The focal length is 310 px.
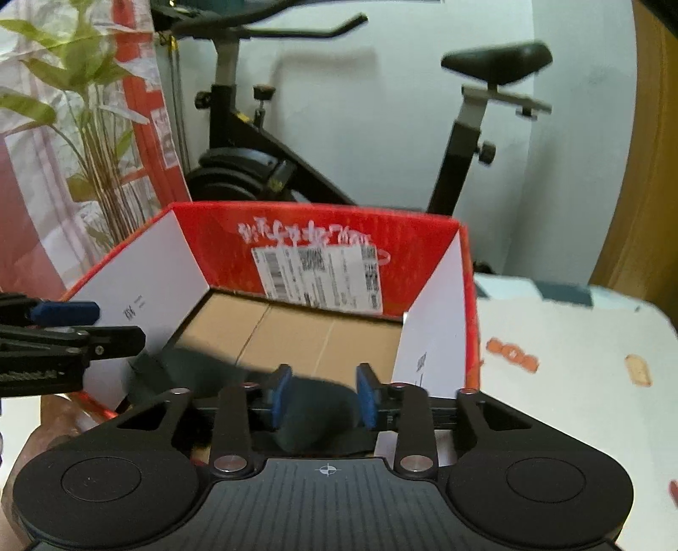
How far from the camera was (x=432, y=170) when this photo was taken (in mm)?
890

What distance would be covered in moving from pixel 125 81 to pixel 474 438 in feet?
2.432

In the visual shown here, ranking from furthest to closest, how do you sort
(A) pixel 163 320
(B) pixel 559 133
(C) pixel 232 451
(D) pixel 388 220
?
(B) pixel 559 133, (A) pixel 163 320, (D) pixel 388 220, (C) pixel 232 451

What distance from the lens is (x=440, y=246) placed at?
25.3 centimetres

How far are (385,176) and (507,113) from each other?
0.454 m

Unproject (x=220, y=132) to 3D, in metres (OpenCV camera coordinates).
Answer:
(-0.264, -0.425, 0.710)

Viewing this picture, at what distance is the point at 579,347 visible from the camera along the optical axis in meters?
0.271

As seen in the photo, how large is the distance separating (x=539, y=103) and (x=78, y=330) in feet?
2.591

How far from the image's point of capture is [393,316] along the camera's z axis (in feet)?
1.027

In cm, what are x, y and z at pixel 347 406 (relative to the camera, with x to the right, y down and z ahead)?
(1.9, 8.8, 24.4)

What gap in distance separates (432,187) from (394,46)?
18.19 inches

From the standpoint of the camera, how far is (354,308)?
1.055 ft

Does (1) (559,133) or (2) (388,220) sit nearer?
(2) (388,220)

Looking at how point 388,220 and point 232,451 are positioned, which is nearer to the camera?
point 232,451

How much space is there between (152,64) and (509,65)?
72.8cm

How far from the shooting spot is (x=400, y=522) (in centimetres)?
4.1

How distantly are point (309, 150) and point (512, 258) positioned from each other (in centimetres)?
77.2

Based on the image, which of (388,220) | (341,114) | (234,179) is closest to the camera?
(388,220)

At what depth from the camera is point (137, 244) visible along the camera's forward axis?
0.924 ft

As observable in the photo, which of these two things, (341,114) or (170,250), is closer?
(170,250)

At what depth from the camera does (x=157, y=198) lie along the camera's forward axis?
24.08 inches

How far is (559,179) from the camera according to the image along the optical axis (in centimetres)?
55.6

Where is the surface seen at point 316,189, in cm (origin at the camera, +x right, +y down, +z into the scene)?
(-1.7, -26.7, 76.0)
